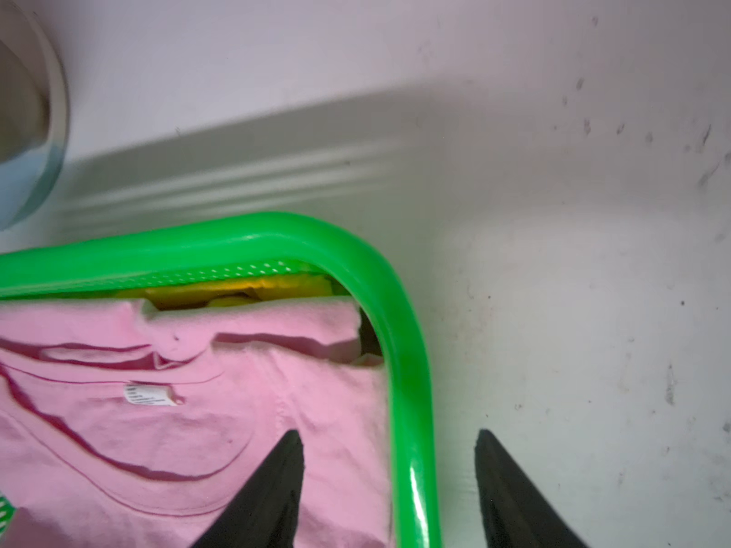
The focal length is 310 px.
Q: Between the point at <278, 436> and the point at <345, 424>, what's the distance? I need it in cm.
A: It comes to 5.1cm.
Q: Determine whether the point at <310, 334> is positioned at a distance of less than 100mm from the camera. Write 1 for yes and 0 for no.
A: 0
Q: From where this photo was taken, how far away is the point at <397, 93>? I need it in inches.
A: Its depth is about 8.1in.
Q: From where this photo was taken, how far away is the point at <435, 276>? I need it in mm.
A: Maybe 203mm.
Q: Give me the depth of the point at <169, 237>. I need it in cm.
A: Somewhere near 15.2cm.
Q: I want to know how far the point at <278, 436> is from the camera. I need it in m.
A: The depth is 0.190m.
